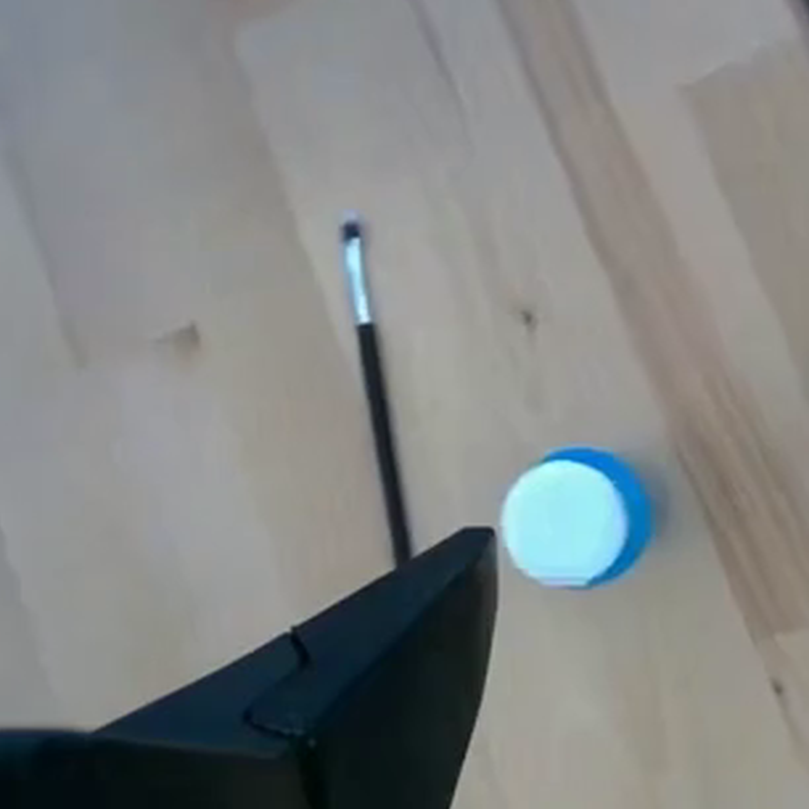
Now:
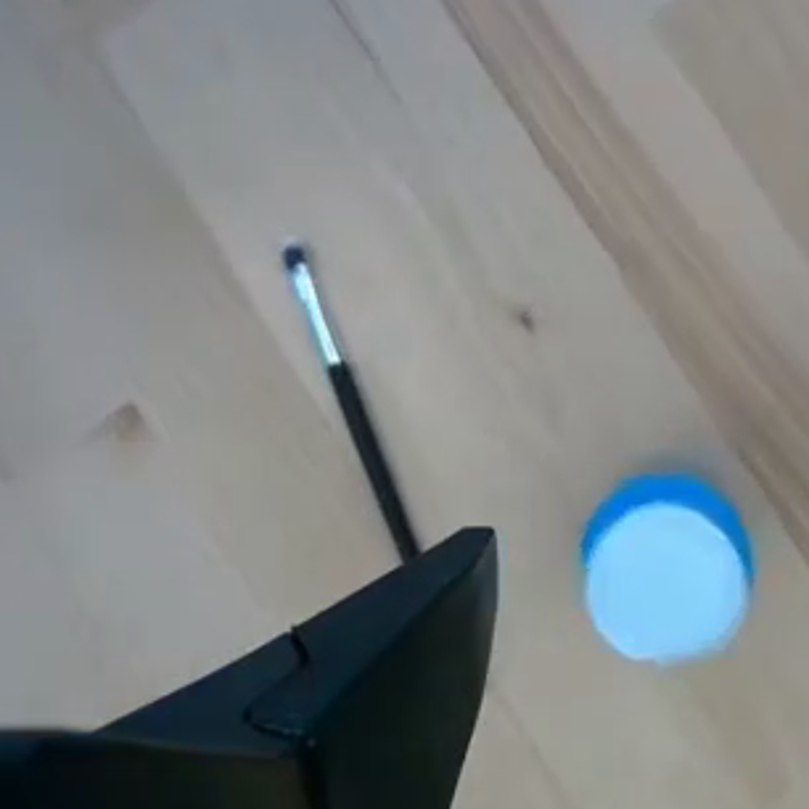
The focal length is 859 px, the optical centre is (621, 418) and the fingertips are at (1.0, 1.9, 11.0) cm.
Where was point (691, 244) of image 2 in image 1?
[679, 283]
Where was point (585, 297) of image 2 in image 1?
[582, 310]
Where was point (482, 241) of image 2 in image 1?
[506, 248]
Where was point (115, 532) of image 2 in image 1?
[157, 428]
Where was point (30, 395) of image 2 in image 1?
[115, 301]
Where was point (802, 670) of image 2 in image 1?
[702, 661]
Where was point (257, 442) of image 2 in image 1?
[288, 378]
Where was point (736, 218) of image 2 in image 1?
[721, 269]
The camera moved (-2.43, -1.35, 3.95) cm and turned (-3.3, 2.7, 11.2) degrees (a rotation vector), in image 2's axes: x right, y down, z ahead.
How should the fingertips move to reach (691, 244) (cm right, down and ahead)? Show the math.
Same point in image 1: (679, 283)
Lens distortion: small
With the camera's turn undone = (679, 283) rotated by (3.3, -2.7, -11.2) degrees = (607, 227)
Parallax in x = 607 - 691 = -84 px
Pixels from centre = 607 - 621 = -14 px
Depth = (focal length · move right - pixels from centre · move ahead) / parallax = (859 · (-2.43) - (-14) · 3.95) / (-84) = (-2087.37 - (-55.3)) / (-84) = -2032.07 / (-84) = 24.2 cm
Right of the camera = (x - centre x) · depth / focal length = (691 - 621) · 24.2 / 859 = 2.0 cm
Down from the camera = (y - centre y) · depth / focal length = (244 - 418) · 24.2 / 859 = -4.9 cm
Offset = (right, down, depth) - fingertips = (2.0, -4.9, 24.2) - (1.0, 1.9, 11.0) = (1.0, -6.8, 13.2) cm
Would the fingertips close on that exact spot? no
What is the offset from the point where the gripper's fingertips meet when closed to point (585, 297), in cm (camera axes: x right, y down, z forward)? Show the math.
Same point in image 1: (582, 310)
Lens distortion: small
With the camera's turn undone = (582, 310) rotated by (3.3, -2.7, -11.2) degrees = (516, 273)
Parallax in x = 516 - 585 = -69 px
Pixels from centre = 516 - 621 = -105 px
Depth = (focal length · move right - pixels from centre · move ahead) / parallax = (859 · (-2.43) - (-105) · 3.95) / (-69) = (-2087.37 - (-414.75)) / (-69) = -1672.62 / (-69) = 24.2 cm
Right of the camera = (x - centre x) · depth / focal length = (585 - 621) · 24.2 / 859 = -1.0 cm
Down from the camera = (y - centre y) · depth / focal length = (297 - 418) · 24.2 / 859 = -3.4 cm
Offset = (right, down, depth) - fingertips = (-1.0, -3.4, 24.2) - (1.0, 1.9, 11.0) = (-2.0, -5.3, 13.2) cm
Would the fingertips close on that exact spot? no
